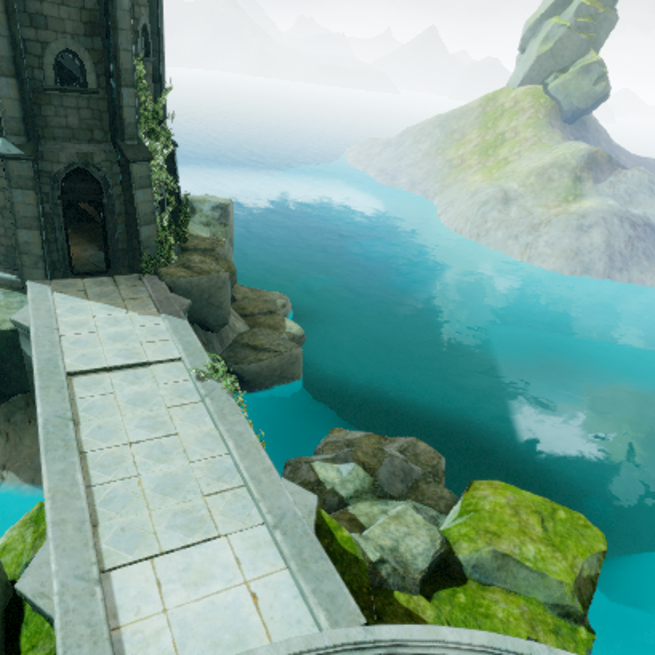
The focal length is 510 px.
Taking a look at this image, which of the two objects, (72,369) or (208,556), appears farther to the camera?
(72,369)

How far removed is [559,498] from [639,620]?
34.6ft

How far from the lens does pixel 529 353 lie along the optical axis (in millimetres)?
36923

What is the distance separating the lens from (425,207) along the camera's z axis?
59352mm

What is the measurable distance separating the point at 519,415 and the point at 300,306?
61.6 feet

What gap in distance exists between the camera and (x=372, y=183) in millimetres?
65174

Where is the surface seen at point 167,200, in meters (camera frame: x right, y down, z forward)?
(-6.45, -5.02, 20.94)

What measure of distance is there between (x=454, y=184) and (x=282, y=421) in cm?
4435

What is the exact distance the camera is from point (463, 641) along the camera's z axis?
291 inches

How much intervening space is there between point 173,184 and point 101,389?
10.1 m

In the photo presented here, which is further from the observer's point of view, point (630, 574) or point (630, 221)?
point (630, 221)

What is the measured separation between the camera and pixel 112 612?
7376 mm

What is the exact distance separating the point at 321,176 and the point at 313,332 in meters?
36.7

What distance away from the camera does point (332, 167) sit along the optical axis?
75.1 meters

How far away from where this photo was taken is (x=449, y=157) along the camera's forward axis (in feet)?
208

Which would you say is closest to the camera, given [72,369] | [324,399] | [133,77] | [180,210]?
[72,369]

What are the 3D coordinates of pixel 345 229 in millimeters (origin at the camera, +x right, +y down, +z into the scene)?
(2003, -11125, 60364)

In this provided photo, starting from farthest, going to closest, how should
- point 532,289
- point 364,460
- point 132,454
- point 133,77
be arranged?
1. point 532,289
2. point 133,77
3. point 364,460
4. point 132,454

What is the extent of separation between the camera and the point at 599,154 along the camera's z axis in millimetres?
49569

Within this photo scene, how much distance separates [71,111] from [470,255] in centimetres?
3649

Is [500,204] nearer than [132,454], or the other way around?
[132,454]

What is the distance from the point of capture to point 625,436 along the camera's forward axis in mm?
32902

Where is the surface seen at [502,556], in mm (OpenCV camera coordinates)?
(4095, 5393, 11717)
